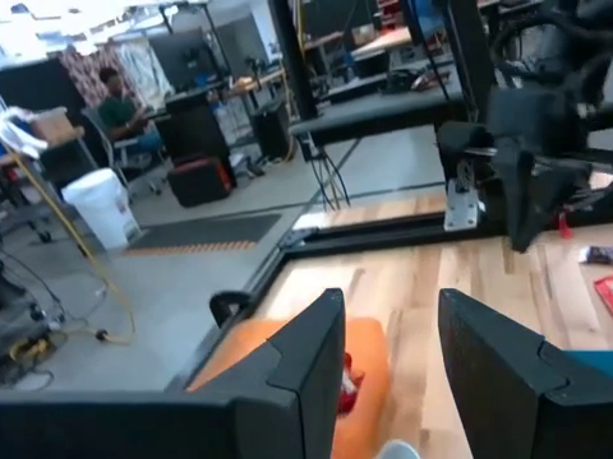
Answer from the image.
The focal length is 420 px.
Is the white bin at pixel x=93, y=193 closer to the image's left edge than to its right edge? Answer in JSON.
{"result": "yes"}

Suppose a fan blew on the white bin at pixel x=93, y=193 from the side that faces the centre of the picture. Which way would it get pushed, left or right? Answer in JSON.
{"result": "left"}

